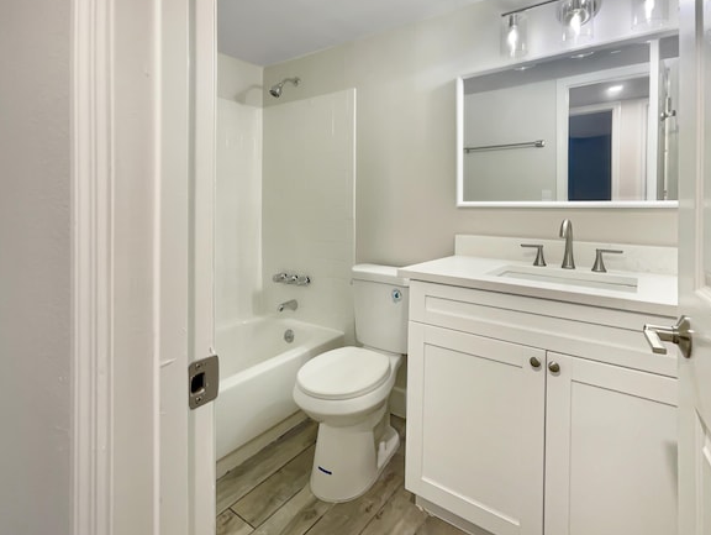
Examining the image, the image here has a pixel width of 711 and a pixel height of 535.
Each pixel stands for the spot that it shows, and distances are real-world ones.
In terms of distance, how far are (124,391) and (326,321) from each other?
6.64 feet

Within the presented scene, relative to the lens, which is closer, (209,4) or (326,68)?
(209,4)

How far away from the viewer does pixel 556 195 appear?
1655mm

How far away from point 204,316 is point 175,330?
47mm

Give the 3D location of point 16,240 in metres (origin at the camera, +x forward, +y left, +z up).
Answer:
(0.57, 0.48, 0.04)

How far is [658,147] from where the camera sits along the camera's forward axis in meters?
1.44

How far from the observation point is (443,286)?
4.57 feet

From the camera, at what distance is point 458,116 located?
1887 millimetres

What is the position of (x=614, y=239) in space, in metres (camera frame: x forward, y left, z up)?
(1.53, -1.02, 0.11)

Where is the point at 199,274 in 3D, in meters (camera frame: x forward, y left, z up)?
(0.50, 0.20, -0.01)

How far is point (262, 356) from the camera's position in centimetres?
253

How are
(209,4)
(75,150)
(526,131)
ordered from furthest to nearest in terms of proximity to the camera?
1. (526,131)
2. (209,4)
3. (75,150)

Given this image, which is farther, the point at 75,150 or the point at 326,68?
the point at 326,68

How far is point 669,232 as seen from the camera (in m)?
1.42

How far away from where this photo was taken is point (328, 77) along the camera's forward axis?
2373 millimetres

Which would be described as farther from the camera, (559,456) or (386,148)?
(386,148)

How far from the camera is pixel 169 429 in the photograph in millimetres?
465

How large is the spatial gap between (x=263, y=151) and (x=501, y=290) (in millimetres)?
2042

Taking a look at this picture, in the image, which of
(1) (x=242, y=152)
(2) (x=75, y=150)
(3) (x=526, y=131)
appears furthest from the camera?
(1) (x=242, y=152)

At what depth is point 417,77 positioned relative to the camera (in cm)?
203

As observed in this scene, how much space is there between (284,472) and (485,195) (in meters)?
1.58

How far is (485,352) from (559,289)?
0.32 m

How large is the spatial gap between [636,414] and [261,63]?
2.74 meters
